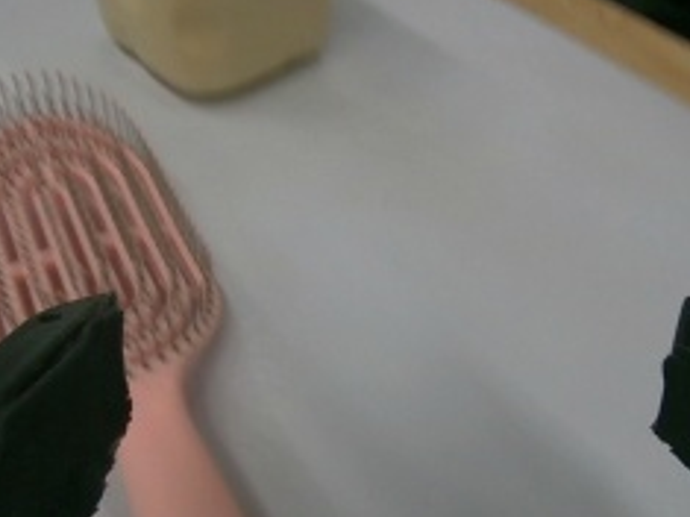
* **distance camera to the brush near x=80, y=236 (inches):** 8
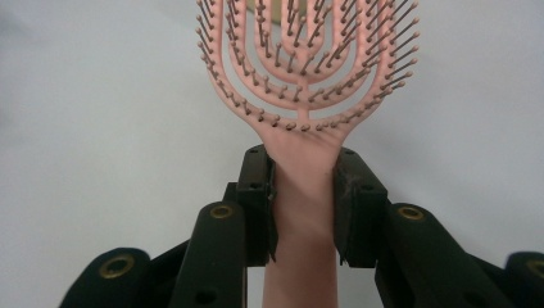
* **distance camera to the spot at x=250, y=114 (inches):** 3
